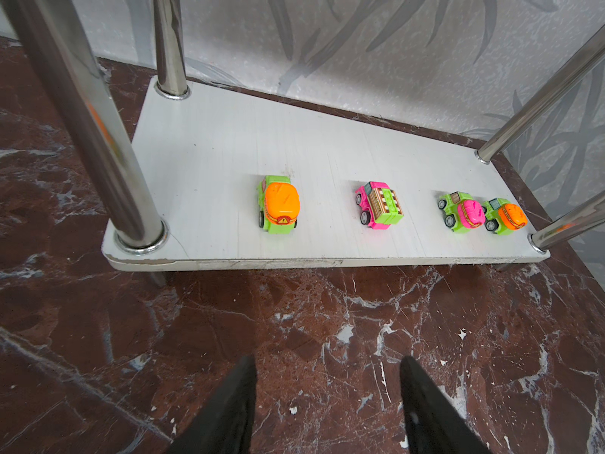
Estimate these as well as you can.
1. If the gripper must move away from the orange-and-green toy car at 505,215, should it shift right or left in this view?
left
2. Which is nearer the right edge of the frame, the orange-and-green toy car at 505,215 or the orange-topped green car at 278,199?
the orange-and-green toy car
